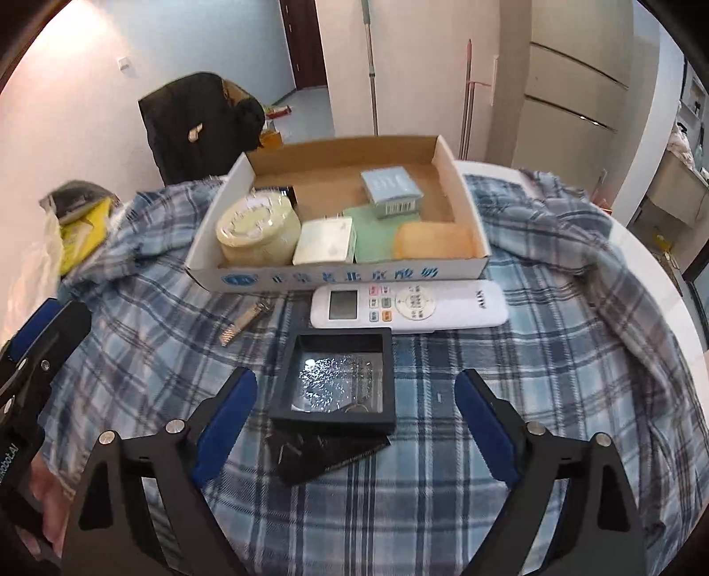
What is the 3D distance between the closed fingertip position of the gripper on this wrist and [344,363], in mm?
56

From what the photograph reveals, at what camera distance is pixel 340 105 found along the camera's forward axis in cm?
130.1

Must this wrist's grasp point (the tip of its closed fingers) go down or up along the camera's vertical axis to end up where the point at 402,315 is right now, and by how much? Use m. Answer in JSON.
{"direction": "up", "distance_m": 0.023}

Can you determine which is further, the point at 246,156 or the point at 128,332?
the point at 246,156

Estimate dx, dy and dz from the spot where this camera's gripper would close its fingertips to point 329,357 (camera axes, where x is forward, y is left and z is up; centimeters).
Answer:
(5.7, 1.8, -0.7)

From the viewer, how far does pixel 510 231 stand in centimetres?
22.7

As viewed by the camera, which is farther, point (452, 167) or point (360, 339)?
point (452, 167)

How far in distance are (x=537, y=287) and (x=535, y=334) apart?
4.8cm

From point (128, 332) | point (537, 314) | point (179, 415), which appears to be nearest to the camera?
point (179, 415)

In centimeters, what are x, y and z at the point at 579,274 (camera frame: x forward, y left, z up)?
(19.1, -21.4, 2.0)

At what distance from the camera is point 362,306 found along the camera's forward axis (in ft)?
0.625

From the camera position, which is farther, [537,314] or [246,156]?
[246,156]

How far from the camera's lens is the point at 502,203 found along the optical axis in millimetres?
244

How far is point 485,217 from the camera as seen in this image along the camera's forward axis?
0.799 ft

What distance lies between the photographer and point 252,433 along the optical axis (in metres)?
0.158

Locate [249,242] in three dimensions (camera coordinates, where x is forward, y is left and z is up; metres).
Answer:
(0.192, 0.078, 0.040)

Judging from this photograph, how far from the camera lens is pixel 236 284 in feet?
0.691

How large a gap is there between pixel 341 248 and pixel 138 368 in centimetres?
21.6

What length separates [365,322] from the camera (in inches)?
7.21

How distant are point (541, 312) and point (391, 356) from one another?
0.454ft

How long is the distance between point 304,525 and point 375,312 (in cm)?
15.2

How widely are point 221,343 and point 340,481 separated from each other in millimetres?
138

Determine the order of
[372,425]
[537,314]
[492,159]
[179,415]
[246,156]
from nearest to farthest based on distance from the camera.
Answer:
[372,425] < [179,415] < [537,314] < [246,156] < [492,159]

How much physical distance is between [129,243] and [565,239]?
18.48 inches

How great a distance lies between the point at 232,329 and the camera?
20.5 cm

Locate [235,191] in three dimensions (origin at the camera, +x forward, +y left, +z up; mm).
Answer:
(270, 133, 118)

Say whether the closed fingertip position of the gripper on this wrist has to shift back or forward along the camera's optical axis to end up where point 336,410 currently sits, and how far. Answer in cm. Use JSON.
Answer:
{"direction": "forward", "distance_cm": 3.7}
